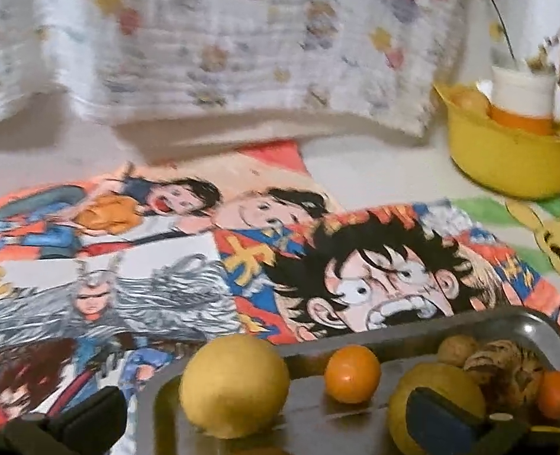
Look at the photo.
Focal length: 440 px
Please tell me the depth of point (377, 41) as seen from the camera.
Maybe 47 centimetres.

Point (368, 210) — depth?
Around 44 centimetres.

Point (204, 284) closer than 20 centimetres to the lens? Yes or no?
no

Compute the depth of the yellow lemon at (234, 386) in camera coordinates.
21 centimetres, roughly.

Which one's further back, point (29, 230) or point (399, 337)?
Point (29, 230) is deeper.

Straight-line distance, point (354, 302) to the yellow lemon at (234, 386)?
Estimated: 15 centimetres.

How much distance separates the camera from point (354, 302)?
It's roughly 33 centimetres from the lens.

